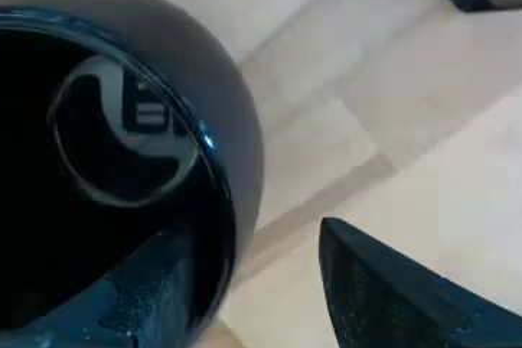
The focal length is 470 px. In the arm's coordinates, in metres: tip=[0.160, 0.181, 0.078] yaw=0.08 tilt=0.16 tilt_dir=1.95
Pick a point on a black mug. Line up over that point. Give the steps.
Black mug: at (110, 91)
Going straight down, the gripper lands at: (246, 156)
Offset right in the image ~ -0.053 m
Offset up in the image ~ 0.028 m
Image right, in the arm's axes = (cos(yaw), sin(yaw)) = (cos(0.08), sin(0.08)) = (0.997, 0.080)
Image up, in the arm's axes = (-sin(yaw), cos(yaw)) = (-0.080, 0.997)
Move = offset right * image right + offset up * image up = -0.053 * (0.997, 0.080) + 0.028 * (-0.080, 0.997) = (-0.055, 0.024) m
Target = tip + move = (0.160, 0.181) + (-0.055, 0.024) = (0.105, 0.205) m
Distance to move = sqrt((-0.055)**2 + 0.024**2) = 0.060 m
Already lined up (within 0.02 m)? 0.060 >= 0.02, so no
